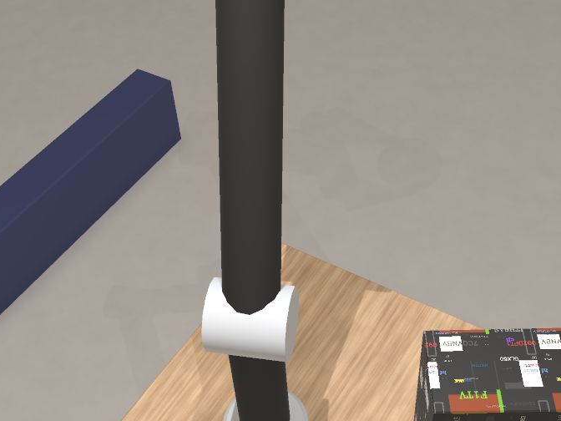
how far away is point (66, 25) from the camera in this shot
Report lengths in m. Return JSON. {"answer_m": 2.79}
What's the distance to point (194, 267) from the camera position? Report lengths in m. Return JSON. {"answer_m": 2.02}
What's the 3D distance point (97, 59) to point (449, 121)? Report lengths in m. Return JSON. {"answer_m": 1.10}
